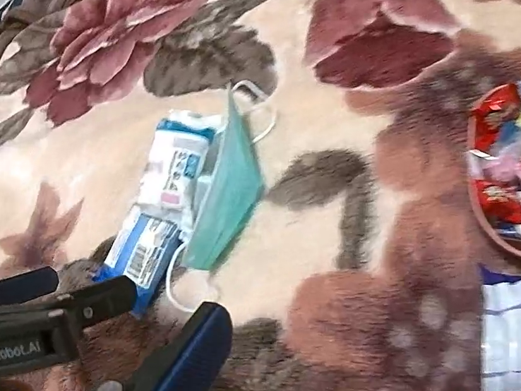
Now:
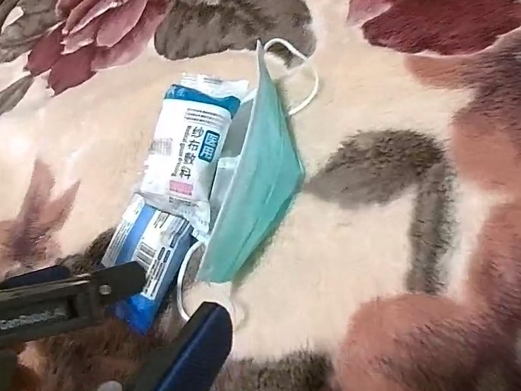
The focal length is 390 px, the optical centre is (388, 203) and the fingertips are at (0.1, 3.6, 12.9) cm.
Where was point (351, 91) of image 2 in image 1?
[301, 120]
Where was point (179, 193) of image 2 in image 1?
[169, 203]
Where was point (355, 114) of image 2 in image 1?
[304, 138]
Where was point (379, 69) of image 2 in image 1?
[324, 102]
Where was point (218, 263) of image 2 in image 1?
[197, 255]
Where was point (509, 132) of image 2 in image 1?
[419, 146]
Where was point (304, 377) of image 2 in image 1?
[261, 336]
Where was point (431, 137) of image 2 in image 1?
[357, 154]
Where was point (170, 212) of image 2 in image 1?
[161, 219]
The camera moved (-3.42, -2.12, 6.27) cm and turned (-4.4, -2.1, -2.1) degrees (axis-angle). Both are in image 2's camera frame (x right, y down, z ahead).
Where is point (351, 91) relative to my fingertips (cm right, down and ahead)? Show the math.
Match in image 1: (301, 120)
Lens distortion: too large to triangulate
Estimated depth ≈ 25.0 cm
Right of the camera ≈ -2.5 cm
Down from the camera ≈ -7.4 cm
Offset = (right, down, depth) − fingertips = (-2.5, -7.4, 25.0) − (0.1, 3.6, 12.9) = (-2.6, -11.0, 12.1) cm
Between the fingers? no
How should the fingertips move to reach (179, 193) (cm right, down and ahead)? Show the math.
Match in image 1: (169, 203)
Lens distortion: large, but it mostly cancels out here
Without the rotation = (169, 203) rotated by (4.4, 2.1, 2.1) degrees = (187, 166)
Parallax in y = 166 − 193 = -27 px
Pixels from centre = 166 − 203 = -37 px
Depth = (focal length × move down − pixels from centre × move ahead) ÷ parallax = (390 × (-2.12) − (-37) × 6.27) ÷ (-27) = (-826.8 − (-231.99)) ÷ (-27) = -594.81 ÷ (-27) = 22.0 cm
Right of the camera ≈ -13.1 cm
Down from the camera ≈ -0.6 cm
Offset = (right, down, depth) − fingertips = (-13.1, -0.6, 22.0) − (0.1, 3.6, 12.9) = (-13.2, -4.2, 9.1) cm
Between the fingers? no
